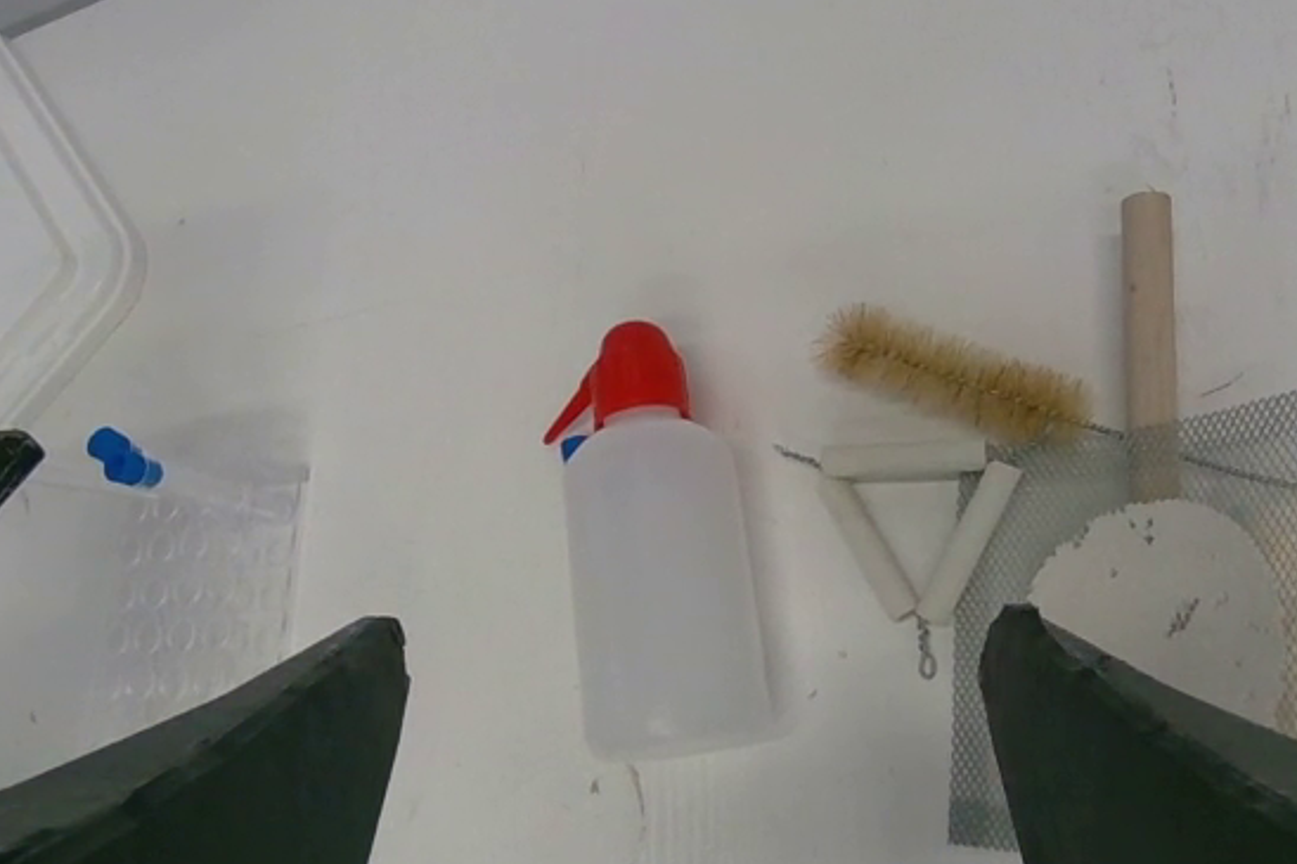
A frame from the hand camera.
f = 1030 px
Shove the wooden handle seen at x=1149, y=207 away from the bottle seen at x=668, y=642: does it go right or left in this picture?
a: left
b: right
b: right

To help a person at the camera spot the bottle seen at x=668, y=642, should I tell them it's left or right of the wooden handle?
a: right
b: left
b: left

